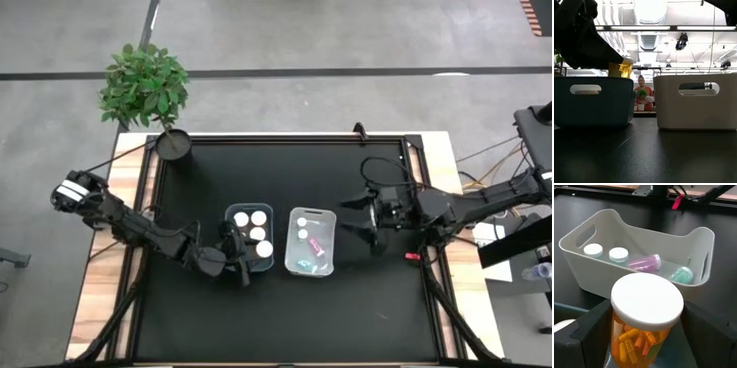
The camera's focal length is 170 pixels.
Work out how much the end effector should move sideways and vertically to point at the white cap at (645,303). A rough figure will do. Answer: Left by 0 centimeters, up by 1 centimeter.
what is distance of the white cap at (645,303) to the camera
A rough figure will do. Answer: 9 centimeters.
